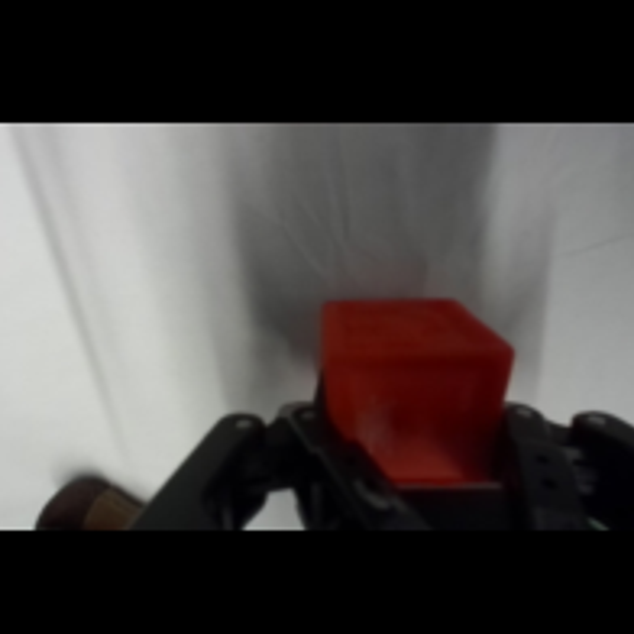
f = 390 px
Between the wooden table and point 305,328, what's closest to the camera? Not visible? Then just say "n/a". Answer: n/a
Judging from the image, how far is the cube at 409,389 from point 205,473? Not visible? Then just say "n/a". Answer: ~6.4 cm
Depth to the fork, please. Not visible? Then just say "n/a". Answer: n/a
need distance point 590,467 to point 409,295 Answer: ~8.5 cm
